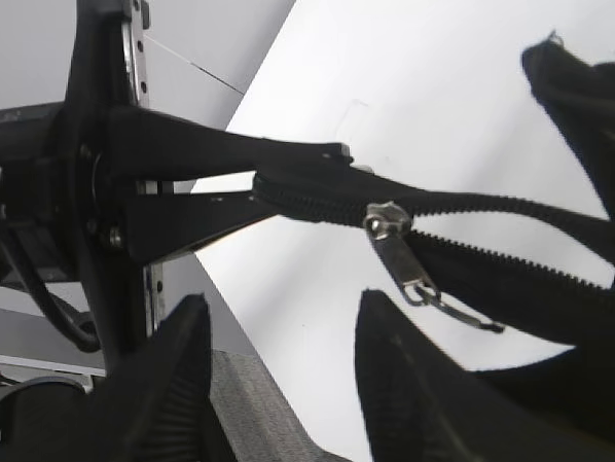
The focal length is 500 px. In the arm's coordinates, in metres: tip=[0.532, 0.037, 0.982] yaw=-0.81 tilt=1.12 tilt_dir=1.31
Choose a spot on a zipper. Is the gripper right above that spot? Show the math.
Zipper: at (394, 242)
Where the gripper would land: (599, 404)
Gap right in the image ≈ 0.023 m (measured parallel to the ground, though from here the point appears left of the landing spot)
Gap up in the image ≈ 0.022 m
Image right, in the arm's axes = (cos(yaw), sin(yaw)) = (cos(-0.81), sin(-0.81)) = (0.689, -0.724)
Image up, in the arm's axes = (-sin(yaw), cos(yaw)) = (0.724, 0.689)
Move = gap right * image right + gap up * image up = 0.023 * (0.689, -0.724) + 0.022 * (0.724, 0.689) = (0.032, -0.001) m
New position = tip + move = (0.532, 0.037) + (0.032, -0.001) = (0.564, 0.036) m
Length of the move = sqrt(0.032^2 + (-0.001)^2) = 0.032 m
Lined up (within 0.02 m)? 0.032 >= 0.02, so no
